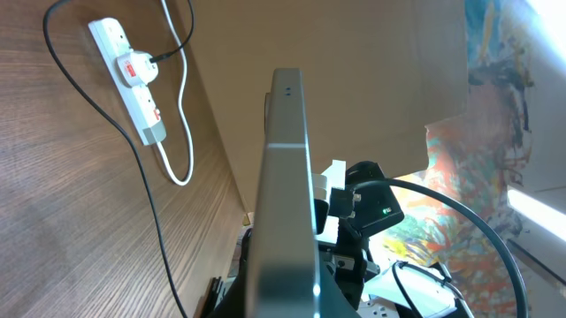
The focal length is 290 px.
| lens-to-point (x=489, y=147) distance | 2609mm |
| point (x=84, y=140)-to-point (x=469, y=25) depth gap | 1908mm |
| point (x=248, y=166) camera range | 966mm |
